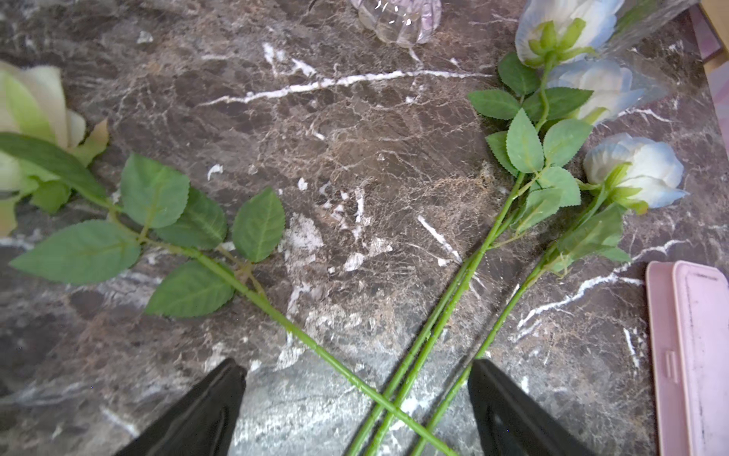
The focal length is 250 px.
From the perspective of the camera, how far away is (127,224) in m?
0.16

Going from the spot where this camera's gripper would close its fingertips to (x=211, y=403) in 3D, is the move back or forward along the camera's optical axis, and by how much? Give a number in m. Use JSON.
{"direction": "back", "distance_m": 0.021}

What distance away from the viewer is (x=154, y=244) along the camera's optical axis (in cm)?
15.4

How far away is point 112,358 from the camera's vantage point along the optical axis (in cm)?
15.2

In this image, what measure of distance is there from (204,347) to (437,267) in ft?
0.60

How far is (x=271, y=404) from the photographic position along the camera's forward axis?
17.2 cm

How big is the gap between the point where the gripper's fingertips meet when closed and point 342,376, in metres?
0.11

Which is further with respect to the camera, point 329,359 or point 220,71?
point 220,71

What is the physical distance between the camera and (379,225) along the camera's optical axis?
0.693 ft

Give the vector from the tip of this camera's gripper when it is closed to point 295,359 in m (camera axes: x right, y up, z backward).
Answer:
(-0.043, -0.037, -0.085)

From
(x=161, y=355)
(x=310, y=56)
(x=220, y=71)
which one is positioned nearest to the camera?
(x=161, y=355)

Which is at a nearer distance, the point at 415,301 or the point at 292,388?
the point at 292,388

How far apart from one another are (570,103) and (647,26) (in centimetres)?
14.9

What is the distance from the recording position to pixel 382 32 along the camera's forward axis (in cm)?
23.3

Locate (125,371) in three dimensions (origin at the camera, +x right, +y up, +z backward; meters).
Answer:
(-0.138, -0.081, -0.153)

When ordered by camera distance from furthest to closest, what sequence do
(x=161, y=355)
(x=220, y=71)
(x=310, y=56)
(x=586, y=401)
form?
1. (x=586, y=401)
2. (x=310, y=56)
3. (x=220, y=71)
4. (x=161, y=355)

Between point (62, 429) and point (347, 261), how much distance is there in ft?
0.61

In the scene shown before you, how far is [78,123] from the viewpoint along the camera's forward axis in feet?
0.53

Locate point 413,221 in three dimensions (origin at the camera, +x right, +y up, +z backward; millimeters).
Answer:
(50, 5, -221)

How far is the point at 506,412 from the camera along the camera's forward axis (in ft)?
0.25

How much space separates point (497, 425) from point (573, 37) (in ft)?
1.05

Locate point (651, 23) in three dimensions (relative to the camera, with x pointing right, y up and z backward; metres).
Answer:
(0.312, 0.201, -0.269)

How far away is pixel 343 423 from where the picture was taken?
0.598 ft

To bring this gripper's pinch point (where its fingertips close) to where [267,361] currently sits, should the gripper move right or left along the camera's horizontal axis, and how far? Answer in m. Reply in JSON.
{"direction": "left", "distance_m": 0.061}

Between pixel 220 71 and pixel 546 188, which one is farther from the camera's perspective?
pixel 546 188

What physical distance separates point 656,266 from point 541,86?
0.23 m

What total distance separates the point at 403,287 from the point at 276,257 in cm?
10.3
